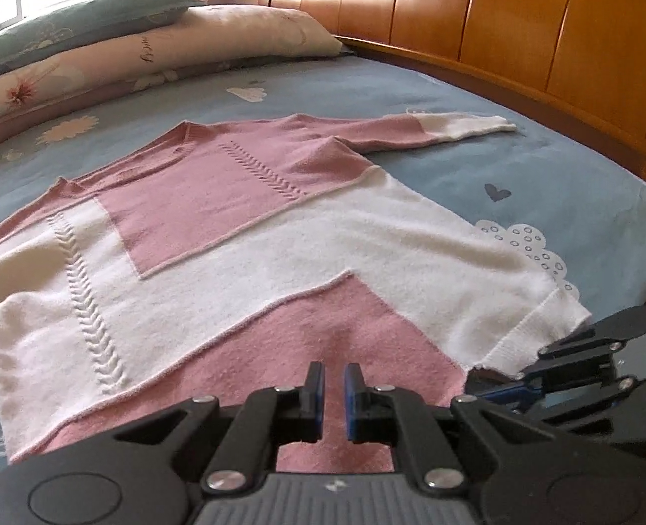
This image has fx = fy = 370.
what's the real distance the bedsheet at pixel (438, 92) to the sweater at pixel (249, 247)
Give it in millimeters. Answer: The distance is about 679mm.
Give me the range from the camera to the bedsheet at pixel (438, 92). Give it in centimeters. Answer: 76.7cm or so.
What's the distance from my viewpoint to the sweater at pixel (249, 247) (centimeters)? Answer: 31.3cm.
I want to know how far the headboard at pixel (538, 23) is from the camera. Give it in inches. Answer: About 23.7in from the camera.
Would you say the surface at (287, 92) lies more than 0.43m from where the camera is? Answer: Yes.
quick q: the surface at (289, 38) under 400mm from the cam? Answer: No.
